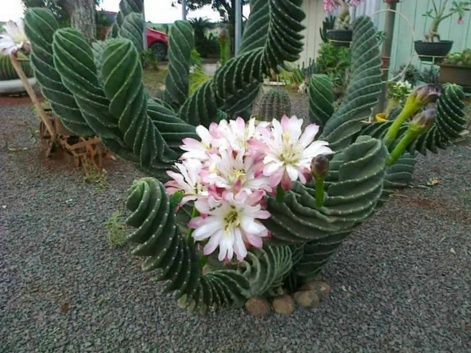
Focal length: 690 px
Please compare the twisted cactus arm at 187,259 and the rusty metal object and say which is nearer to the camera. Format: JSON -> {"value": "twisted cactus arm"}
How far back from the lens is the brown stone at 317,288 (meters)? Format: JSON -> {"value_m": 2.18}
